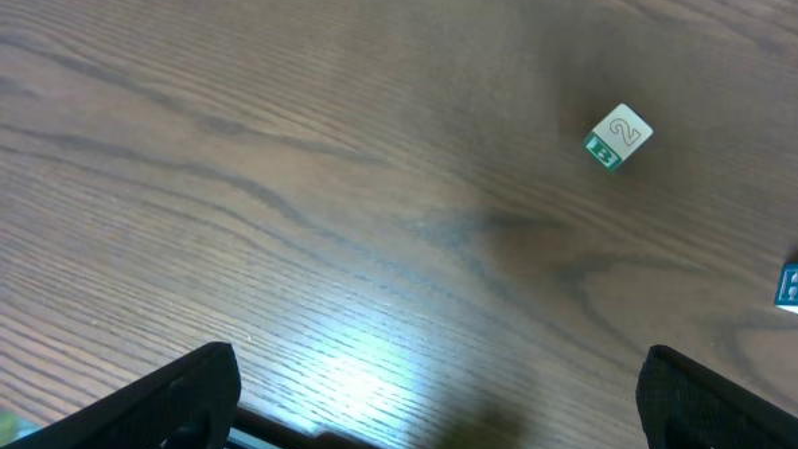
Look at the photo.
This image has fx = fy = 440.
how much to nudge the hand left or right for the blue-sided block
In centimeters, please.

Around 24.2 cm right.

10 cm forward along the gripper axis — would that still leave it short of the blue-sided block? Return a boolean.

True

